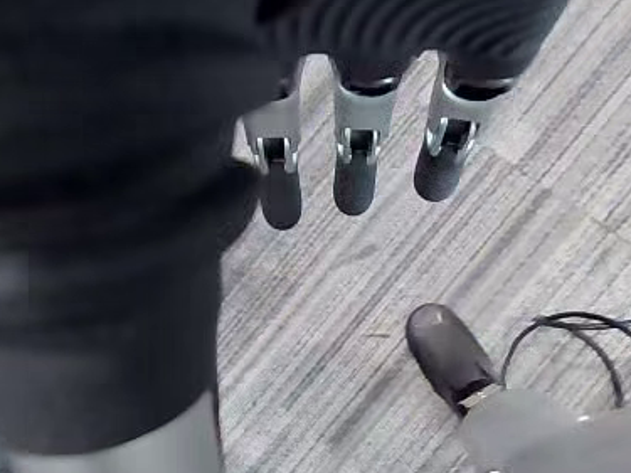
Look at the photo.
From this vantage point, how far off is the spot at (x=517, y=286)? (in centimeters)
58.8 cm.
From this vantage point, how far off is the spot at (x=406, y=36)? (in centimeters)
7.2 cm.
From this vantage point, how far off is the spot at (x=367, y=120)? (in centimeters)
15.3 cm.
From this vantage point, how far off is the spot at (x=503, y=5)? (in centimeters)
6.9 cm.
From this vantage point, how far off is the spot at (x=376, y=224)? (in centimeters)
64.8 cm.
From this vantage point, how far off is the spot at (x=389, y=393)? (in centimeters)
58.6 cm.
